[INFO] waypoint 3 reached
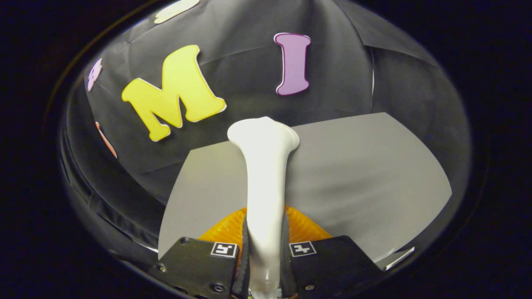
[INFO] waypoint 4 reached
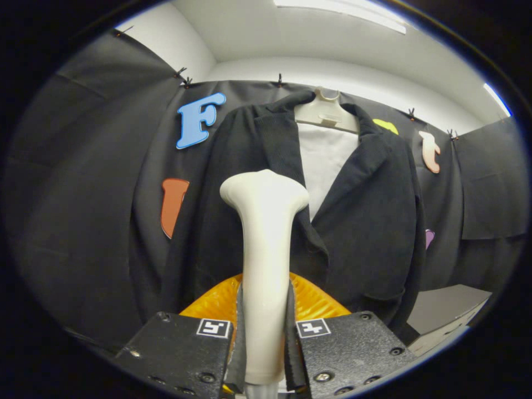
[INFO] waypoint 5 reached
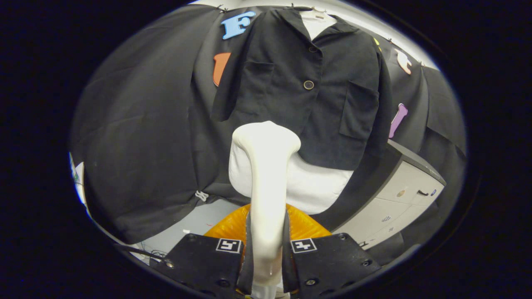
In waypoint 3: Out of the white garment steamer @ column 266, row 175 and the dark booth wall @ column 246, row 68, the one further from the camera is the dark booth wall.
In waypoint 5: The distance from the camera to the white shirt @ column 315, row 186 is 32 cm.
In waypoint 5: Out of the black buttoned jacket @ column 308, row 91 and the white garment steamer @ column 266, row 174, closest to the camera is the white garment steamer.
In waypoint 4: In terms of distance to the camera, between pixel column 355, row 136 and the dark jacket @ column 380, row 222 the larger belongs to pixel column 355, row 136.
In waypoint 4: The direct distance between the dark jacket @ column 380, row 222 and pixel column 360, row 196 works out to 6 cm.
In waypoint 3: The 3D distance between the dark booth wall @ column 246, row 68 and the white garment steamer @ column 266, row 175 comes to 44 cm.
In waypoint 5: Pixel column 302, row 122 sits 28 cm from the camera.
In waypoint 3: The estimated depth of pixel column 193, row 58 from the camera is 30 cm.
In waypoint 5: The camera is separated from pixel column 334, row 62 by 22 cm.
